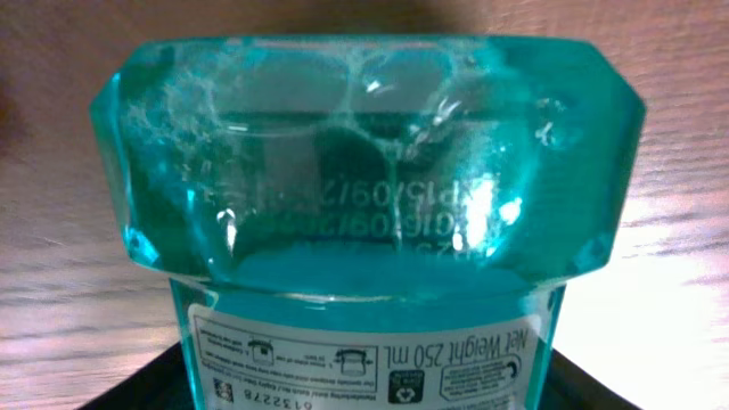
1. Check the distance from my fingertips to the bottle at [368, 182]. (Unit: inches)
About 2.2 inches.
